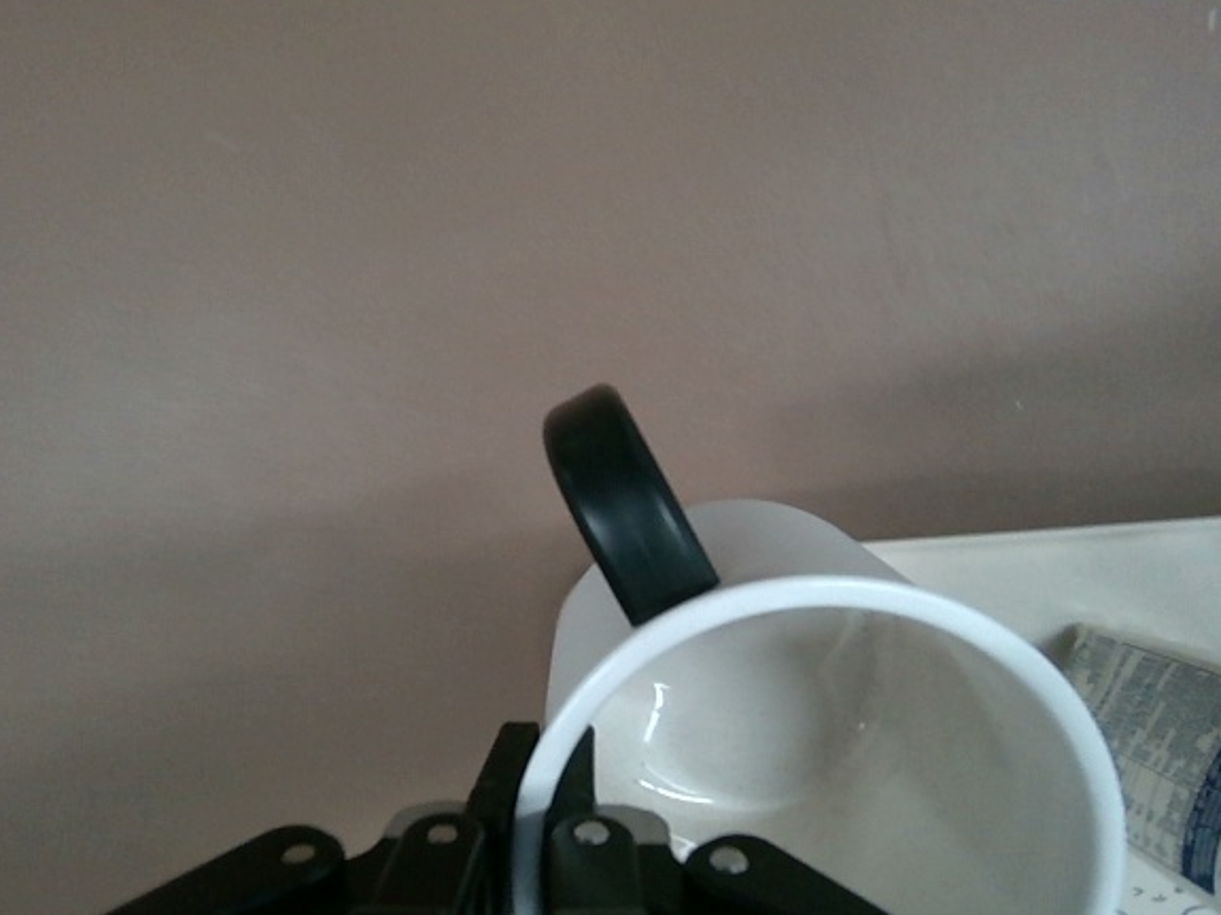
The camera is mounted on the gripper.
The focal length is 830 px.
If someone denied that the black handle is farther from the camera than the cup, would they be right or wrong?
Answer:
Right.
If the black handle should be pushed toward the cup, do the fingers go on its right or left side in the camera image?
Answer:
Left.
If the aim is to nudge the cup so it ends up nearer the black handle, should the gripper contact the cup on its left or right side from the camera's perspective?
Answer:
Right.
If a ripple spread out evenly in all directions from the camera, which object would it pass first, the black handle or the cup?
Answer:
The black handle.
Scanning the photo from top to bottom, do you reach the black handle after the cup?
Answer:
No.
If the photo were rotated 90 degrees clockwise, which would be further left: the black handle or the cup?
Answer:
The cup.
